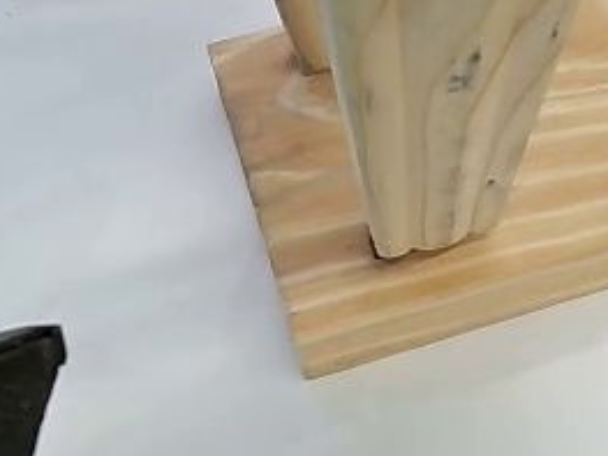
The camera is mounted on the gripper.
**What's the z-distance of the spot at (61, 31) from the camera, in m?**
About 0.303 metres

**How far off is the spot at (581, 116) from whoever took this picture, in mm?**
About 207 millimetres

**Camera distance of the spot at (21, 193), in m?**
About 0.253 metres

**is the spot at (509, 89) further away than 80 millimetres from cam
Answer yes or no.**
Yes

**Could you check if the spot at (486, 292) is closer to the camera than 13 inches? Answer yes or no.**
Yes

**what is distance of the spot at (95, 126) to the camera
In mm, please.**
About 267 millimetres

